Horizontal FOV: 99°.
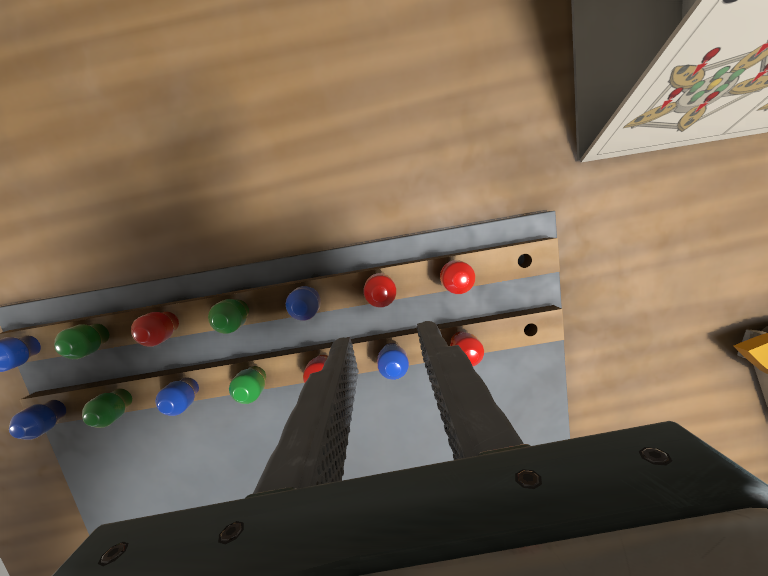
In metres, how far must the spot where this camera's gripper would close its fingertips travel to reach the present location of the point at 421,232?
0.122

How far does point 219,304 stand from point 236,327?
21mm

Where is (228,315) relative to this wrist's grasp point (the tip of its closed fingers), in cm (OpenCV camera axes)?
(-11.7, -1.7, 3.9)

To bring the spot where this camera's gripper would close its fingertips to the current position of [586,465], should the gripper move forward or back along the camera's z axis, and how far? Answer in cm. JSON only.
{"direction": "back", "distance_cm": 14.2}

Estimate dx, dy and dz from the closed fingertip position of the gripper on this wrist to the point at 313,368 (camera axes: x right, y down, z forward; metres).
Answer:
(-0.057, 0.025, 0.051)

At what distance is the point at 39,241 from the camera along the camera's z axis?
0.284 m

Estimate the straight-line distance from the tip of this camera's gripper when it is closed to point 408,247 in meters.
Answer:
0.105

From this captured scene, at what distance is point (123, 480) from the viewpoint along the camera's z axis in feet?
1.055

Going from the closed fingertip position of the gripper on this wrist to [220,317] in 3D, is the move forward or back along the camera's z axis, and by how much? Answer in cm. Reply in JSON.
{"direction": "forward", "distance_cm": 3.7}

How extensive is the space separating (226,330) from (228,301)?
2.2 centimetres

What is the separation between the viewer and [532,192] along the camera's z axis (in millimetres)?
281

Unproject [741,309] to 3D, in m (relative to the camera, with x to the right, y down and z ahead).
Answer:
(0.330, 0.020, 0.304)

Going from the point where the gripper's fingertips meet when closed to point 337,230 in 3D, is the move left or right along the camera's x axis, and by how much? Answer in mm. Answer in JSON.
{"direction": "left", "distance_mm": 42}

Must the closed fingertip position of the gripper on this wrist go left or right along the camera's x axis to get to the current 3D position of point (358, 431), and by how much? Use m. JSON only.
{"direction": "left", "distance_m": 0.026}

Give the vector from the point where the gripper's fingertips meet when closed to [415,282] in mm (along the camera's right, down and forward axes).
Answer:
(24, -42, 67)

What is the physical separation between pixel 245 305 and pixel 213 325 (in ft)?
0.107

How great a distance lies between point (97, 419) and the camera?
25.8 cm

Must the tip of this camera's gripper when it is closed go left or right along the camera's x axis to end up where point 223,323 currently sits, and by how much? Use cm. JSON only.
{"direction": "left", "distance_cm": 12.0}

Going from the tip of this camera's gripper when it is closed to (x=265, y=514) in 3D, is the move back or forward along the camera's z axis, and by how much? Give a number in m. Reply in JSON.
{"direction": "back", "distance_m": 0.138}

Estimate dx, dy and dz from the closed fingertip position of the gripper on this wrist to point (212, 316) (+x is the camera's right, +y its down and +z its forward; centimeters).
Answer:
(-12.8, -1.6, 3.8)
